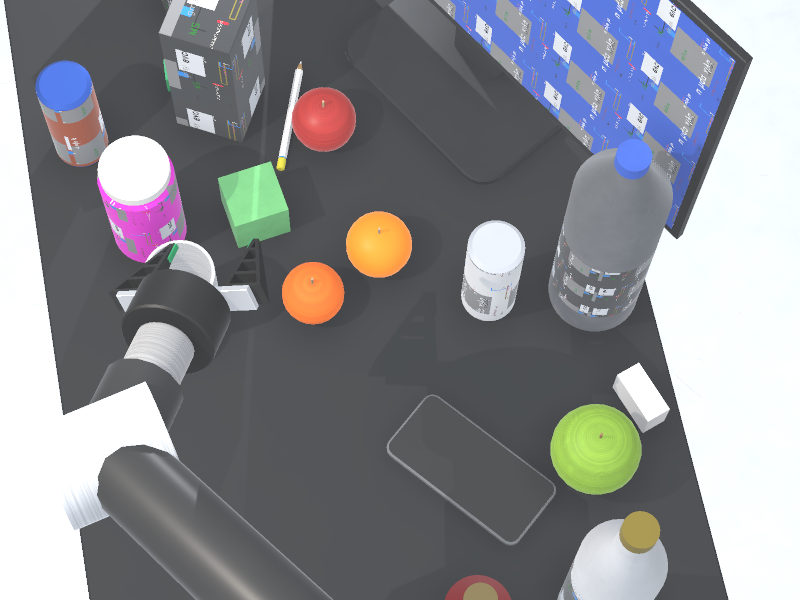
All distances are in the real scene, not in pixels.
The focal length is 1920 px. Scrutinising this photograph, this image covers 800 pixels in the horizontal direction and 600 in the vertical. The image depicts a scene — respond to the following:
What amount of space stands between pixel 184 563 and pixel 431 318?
0.618m

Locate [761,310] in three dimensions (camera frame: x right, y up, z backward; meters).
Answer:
(0.499, -0.014, -2.654)

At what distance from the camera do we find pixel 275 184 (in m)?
1.867

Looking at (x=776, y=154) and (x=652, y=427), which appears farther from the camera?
(x=776, y=154)

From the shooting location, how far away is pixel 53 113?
1.817 m

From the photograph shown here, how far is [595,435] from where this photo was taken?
1.758 m

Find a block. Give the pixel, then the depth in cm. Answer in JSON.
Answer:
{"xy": [254, 204], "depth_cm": 185.9}

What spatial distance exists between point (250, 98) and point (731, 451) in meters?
0.978

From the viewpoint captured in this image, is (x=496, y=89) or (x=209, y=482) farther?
(x=496, y=89)

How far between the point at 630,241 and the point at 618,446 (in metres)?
0.207

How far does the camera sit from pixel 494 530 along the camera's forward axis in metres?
1.796

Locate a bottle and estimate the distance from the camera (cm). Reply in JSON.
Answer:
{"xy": [609, 236], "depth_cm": 165.9}

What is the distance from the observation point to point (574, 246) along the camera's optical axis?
172.4 centimetres

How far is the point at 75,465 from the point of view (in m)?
1.371

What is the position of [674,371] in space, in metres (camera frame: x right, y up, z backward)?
(0.374, -0.097, -2.620)

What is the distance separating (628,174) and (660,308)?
1.069 metres

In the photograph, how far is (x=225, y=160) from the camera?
193.5 cm

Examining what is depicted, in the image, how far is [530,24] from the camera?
69.51 inches

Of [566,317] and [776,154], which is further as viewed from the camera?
[776,154]
